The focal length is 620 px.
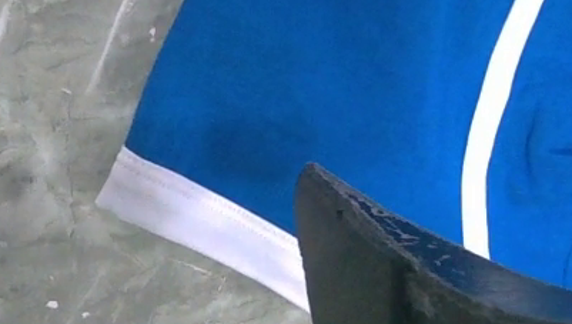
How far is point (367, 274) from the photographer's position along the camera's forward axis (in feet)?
0.33

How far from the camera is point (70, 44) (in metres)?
0.16

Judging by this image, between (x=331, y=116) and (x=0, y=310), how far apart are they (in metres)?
0.12

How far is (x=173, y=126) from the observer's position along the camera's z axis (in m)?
0.18

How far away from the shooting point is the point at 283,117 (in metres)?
0.19

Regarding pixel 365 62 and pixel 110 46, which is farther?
pixel 365 62

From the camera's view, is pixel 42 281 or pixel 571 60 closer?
pixel 42 281

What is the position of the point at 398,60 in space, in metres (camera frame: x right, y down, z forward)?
(0.035, -0.032, 0.203)

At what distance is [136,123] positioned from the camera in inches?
7.01

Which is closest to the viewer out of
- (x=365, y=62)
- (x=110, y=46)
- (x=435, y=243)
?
(x=435, y=243)

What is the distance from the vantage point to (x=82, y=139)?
0.570 ft

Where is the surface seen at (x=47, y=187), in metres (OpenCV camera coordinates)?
(-0.070, 0.008, 0.174)

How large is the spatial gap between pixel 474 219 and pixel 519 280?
15.6cm

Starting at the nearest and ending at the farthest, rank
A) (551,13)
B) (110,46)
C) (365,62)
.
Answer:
(110,46)
(365,62)
(551,13)

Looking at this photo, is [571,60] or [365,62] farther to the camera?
[571,60]

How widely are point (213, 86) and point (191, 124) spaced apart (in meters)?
0.01

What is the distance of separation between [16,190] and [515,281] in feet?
0.44

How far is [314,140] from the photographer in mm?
200

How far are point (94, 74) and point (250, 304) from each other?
0.315 feet

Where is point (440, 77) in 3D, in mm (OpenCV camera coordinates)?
(49, -28, 212)

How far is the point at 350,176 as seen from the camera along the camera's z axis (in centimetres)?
20.9

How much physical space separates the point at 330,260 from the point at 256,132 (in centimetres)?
7.6

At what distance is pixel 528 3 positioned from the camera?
218 mm
